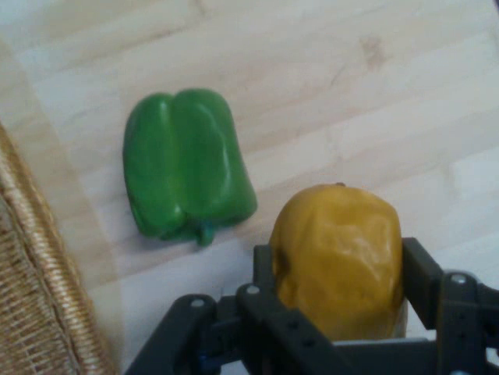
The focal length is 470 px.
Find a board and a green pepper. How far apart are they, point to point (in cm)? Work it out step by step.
Board: at (374, 94), depth ≈ 29.2 cm
Green pepper: at (185, 164), depth ≈ 24.4 cm
Difference across the image ≈ 11.9 cm
Depth difference = 29.2 - 24.4 = 4.8 cm
Total distance = √(difference across the image² + depth difference²) = √(11.9² + 4.8²) = 12.8 cm
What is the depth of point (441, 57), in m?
0.292
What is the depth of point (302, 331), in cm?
10.6
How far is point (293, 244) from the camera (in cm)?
17.1
